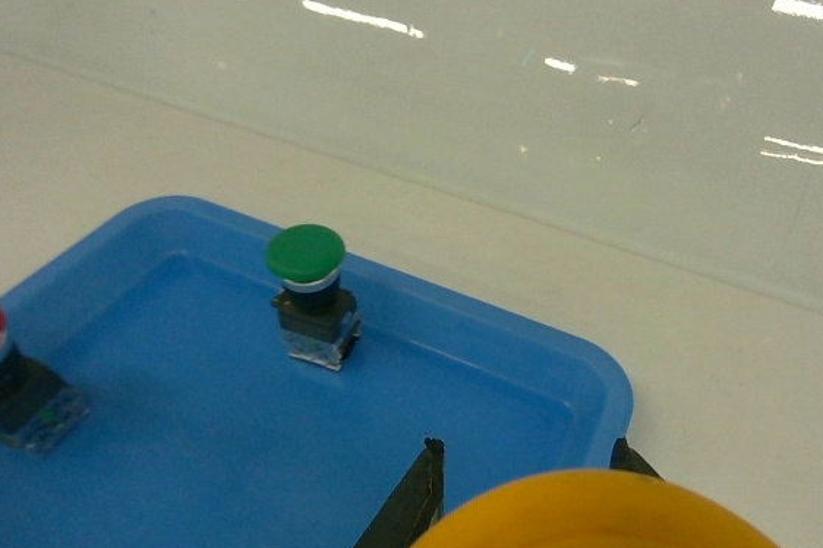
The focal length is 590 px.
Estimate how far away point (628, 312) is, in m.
0.373
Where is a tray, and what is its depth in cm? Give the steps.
Location: (229, 466)
Edges: (71, 434), (623, 434)
Size in pixels = 623 - 71 = 552 px
Real size ~ 27.3 cm
Depth = focal length * real size / size in pixels = 590 * 27.3 / 552 = 29.2 cm
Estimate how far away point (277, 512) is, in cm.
27.1
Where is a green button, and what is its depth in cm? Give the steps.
Location: (303, 254)
Edges: (269, 265), (341, 241)
Size in pixels = sqrt((341 - 269)**2 + (265 - 241)**2) = 76 px
Real size ~ 3.5 cm
Depth = focal length * real size / size in pixels = 590 * 3.5 / 76 = 27.2 cm
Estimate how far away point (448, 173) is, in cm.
45.3
